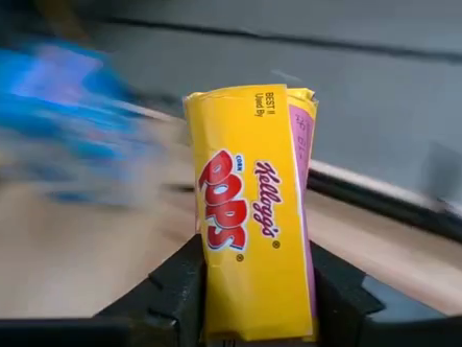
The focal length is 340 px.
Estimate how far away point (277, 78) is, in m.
1.874
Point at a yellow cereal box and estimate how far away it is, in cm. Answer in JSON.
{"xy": [249, 151], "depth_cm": 8.4}
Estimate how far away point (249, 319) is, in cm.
7.3
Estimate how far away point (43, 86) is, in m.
0.227
